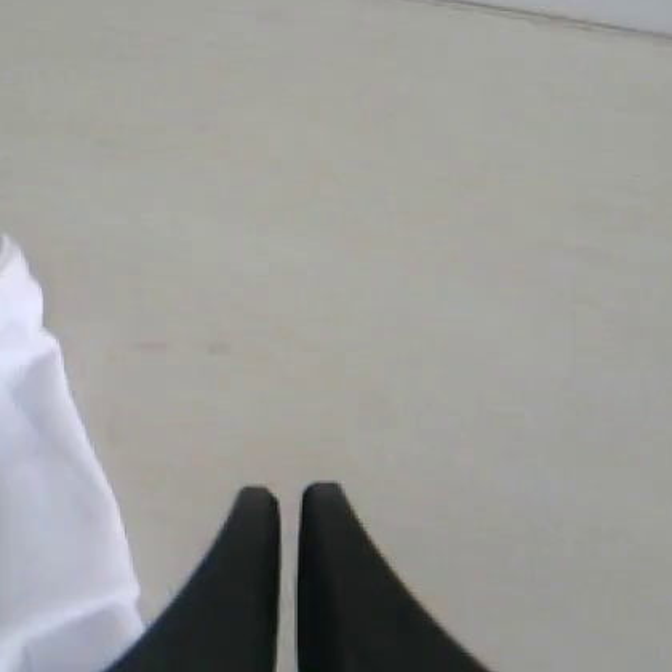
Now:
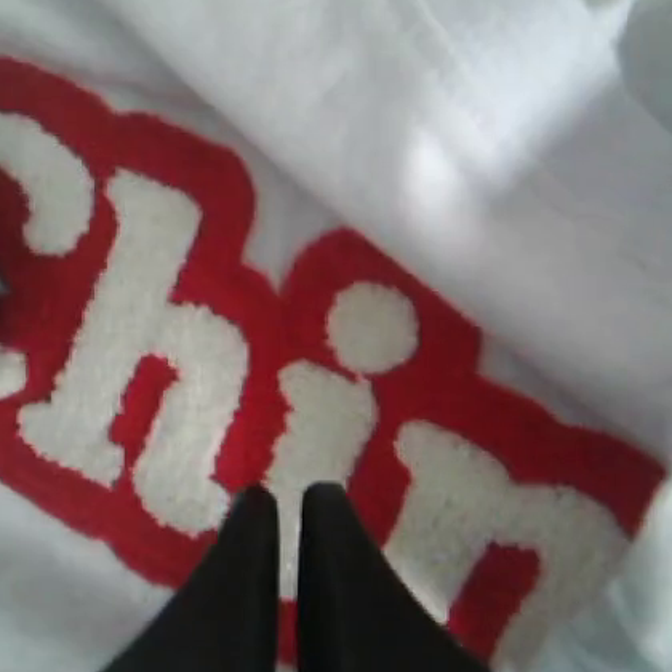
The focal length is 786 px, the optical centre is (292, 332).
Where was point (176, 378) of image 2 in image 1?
out of view
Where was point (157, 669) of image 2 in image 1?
on the gripper
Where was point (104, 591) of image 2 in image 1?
out of view
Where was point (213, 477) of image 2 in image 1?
out of view
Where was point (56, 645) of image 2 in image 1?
out of view
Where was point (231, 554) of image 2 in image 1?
on the gripper
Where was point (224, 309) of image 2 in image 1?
out of view
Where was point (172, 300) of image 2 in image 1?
out of view
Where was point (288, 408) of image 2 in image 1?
out of view
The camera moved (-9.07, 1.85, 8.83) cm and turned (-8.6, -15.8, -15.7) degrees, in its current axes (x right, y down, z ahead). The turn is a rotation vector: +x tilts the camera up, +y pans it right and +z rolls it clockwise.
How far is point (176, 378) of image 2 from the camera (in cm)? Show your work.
Match in image 1: out of view, so can't triangulate
Estimated depth ~ 16.6 cm
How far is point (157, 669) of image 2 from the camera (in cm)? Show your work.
Match in image 1: it moves with the camera, so can't triangulate
Estimated depth ~ 7.0 cm
